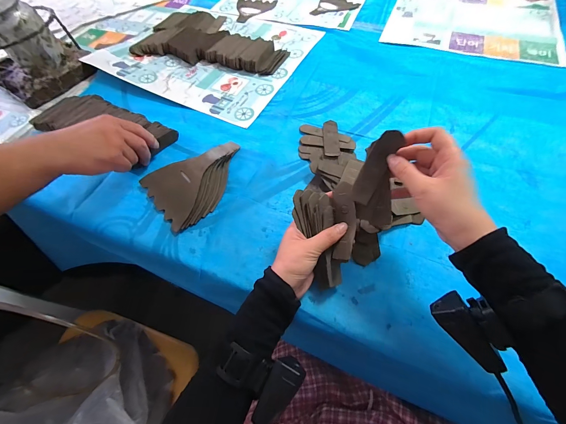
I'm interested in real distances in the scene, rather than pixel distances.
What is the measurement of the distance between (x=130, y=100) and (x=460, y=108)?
0.673 meters

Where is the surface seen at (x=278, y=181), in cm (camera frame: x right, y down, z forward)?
(-0.7, -5.2, 43.6)

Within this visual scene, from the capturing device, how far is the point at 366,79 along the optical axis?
54.8 cm

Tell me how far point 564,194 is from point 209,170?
1.738ft

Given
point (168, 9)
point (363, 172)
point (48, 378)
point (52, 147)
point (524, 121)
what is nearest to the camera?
point (363, 172)

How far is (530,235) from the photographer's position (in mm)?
357

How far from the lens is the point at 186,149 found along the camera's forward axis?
48.7cm

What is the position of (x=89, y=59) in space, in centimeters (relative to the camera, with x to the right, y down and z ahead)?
(-44.9, -35.3, 60.0)

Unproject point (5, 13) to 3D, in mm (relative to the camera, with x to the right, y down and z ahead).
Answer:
(-536, -382, 499)

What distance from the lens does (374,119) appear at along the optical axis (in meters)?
0.496

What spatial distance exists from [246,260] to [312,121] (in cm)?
29.8

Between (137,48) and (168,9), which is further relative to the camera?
(168,9)

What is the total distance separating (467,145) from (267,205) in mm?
358

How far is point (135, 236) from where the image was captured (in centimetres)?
39.9

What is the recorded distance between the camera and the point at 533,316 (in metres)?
0.214

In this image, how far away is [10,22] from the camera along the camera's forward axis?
1.659ft

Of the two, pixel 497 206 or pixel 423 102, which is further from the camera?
pixel 423 102

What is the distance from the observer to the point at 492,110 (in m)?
0.477

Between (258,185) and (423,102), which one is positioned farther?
(423,102)

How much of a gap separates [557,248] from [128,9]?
1157 millimetres

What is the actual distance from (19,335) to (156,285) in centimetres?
65.1

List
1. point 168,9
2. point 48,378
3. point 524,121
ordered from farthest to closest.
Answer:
point 168,9, point 48,378, point 524,121

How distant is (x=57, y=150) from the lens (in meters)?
0.350
